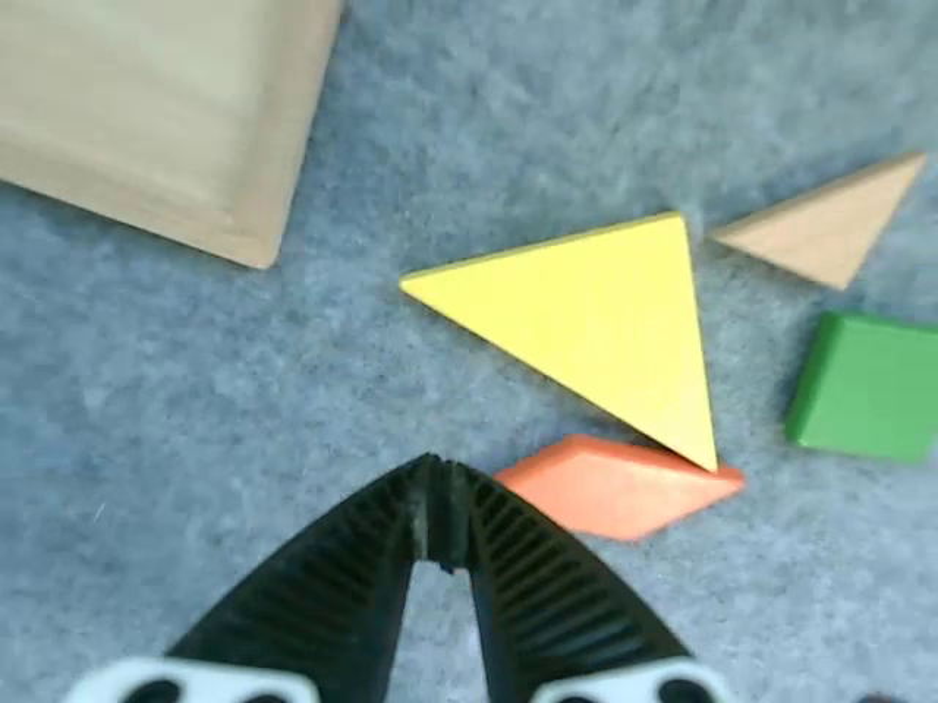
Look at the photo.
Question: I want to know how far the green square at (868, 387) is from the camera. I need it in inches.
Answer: 6.5 in, roughly.

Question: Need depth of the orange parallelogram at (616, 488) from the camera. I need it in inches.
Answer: The camera is 6.9 in from the orange parallelogram at (616, 488).

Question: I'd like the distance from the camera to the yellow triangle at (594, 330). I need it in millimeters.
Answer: About 160 mm.

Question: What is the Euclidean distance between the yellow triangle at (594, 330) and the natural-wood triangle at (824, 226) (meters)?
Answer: It comes to 0.056 m.

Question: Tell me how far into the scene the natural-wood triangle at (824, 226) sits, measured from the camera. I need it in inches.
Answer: Around 5.9 in.

